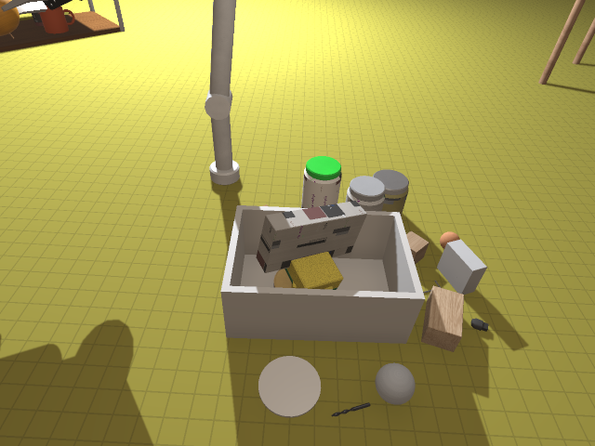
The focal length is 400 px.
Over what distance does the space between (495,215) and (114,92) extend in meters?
1.216

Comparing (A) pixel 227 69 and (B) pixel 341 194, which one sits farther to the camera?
(B) pixel 341 194

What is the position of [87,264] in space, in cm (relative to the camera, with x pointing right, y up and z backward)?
(-40.0, -7.9, -76.0)

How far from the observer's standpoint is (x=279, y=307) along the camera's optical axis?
60.2 cm

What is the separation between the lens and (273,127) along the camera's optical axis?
1202 mm

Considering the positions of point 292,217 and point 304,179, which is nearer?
point 292,217

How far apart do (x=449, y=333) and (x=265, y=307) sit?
296mm

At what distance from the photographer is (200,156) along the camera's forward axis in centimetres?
106.2

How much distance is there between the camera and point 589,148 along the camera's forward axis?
120.9cm

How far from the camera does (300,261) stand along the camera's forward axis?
0.648 metres

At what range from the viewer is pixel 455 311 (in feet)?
2.182

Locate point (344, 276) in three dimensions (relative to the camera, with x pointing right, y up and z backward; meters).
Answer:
(0.090, -0.103, -0.767)

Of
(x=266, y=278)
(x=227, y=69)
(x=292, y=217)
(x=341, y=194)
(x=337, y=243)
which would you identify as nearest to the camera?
(x=292, y=217)

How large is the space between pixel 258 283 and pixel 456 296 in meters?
0.351

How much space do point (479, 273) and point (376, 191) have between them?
0.236 meters

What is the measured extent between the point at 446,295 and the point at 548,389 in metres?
0.201

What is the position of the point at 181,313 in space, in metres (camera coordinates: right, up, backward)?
(-0.200, -0.157, -0.688)

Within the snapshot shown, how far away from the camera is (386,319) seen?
62.1cm

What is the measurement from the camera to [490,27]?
218.0 cm

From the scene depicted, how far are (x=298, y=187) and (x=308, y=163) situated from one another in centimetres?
14.8

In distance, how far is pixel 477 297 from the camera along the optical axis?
0.749 metres

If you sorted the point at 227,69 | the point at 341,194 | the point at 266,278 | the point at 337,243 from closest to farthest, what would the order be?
the point at 337,243 → the point at 266,278 → the point at 227,69 → the point at 341,194
